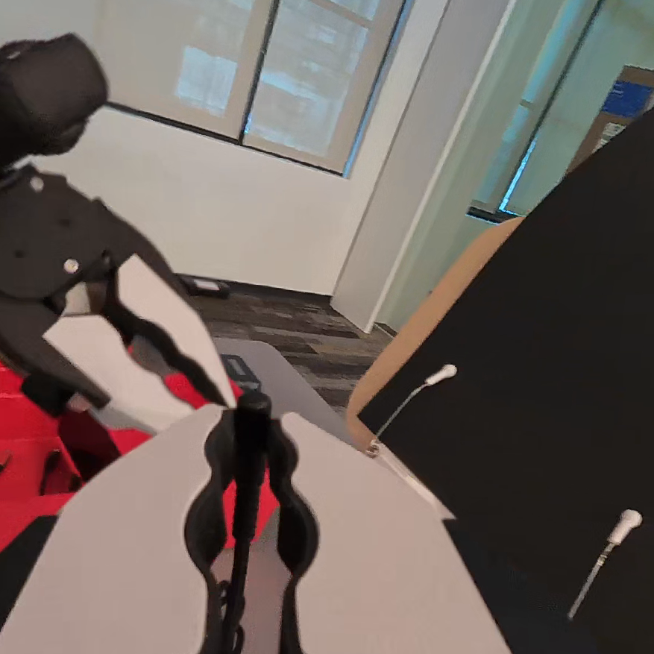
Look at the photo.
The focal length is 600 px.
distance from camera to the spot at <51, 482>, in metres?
around 0.509 m
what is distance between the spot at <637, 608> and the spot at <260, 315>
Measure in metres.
around 3.096 m
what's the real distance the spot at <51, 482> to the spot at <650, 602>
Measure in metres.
around 0.472 m
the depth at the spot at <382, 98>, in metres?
around 3.619 m
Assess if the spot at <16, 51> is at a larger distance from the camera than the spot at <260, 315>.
no
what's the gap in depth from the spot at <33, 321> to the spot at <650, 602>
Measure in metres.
around 0.096 m
